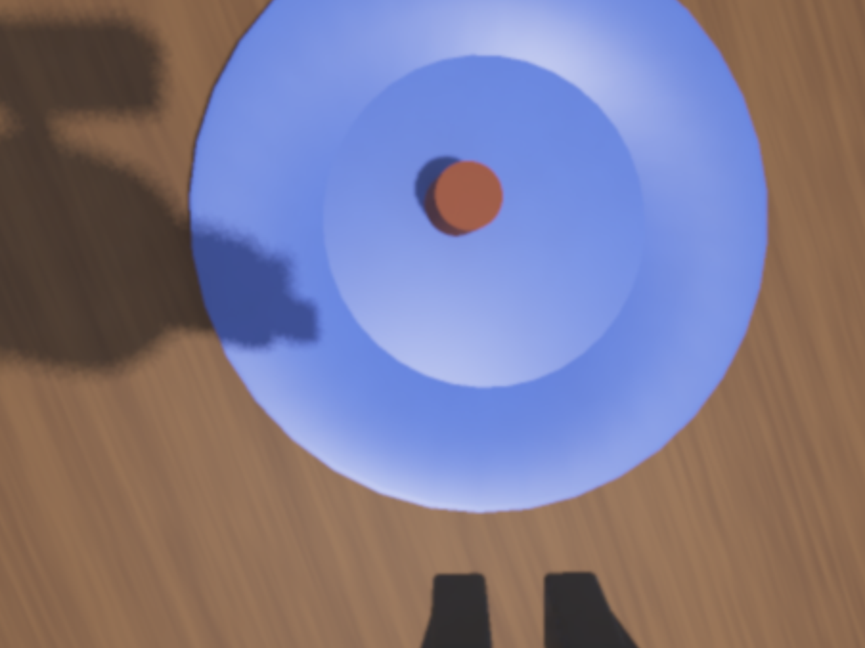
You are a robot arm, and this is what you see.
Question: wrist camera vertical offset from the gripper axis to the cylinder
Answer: 81 mm up

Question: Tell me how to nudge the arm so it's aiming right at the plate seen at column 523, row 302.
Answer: 23 mm right and 35 mm up

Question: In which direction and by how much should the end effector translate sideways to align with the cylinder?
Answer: 6 mm left

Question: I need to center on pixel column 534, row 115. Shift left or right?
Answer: Right

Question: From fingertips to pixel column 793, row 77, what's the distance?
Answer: 356 mm

